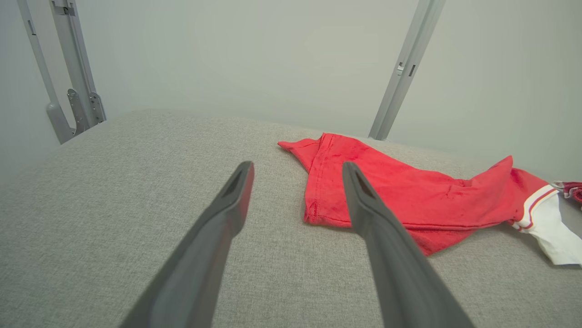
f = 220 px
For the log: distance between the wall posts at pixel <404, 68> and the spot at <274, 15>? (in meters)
0.418
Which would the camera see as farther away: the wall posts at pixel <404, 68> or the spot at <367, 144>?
wall posts at pixel <404, 68>
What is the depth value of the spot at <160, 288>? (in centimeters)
5.4
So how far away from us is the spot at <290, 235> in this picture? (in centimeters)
22.5
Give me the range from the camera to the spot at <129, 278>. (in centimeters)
17.1
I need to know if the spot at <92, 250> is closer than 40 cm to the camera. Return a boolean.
True
